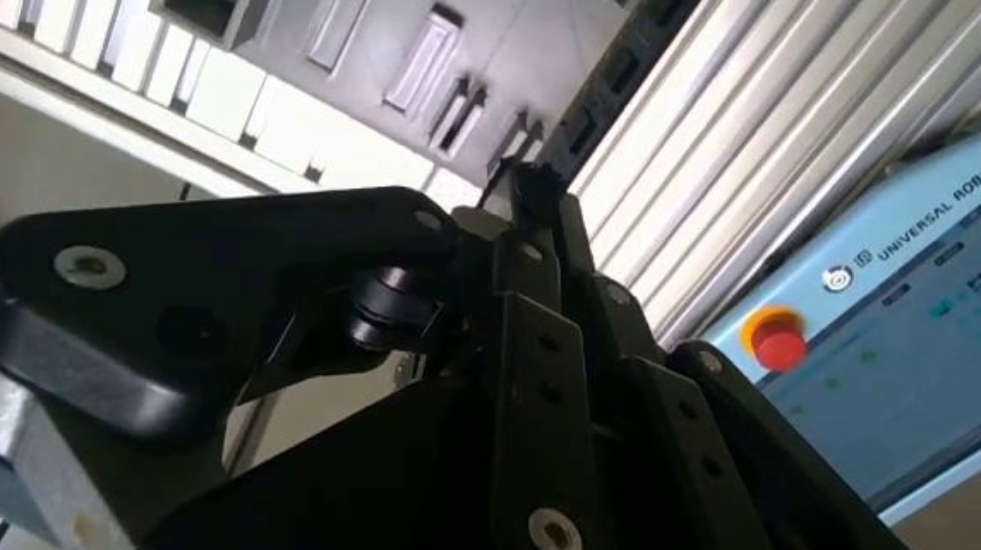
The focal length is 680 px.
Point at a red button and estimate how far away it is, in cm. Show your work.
Position in the image: (779, 345)
Opposite edges: (767, 323), (790, 369)
Apparent size = sqrt((790 - 767)^2 + (369 - 323)^2) = 51 px
Actual size ≈ 3.0 cm
Depth = focal length * actual size / apparent size = 680 * 3.0 / 51 = 40.0 cm
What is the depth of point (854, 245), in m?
0.37
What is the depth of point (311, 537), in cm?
6.1
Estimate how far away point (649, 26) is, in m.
0.14
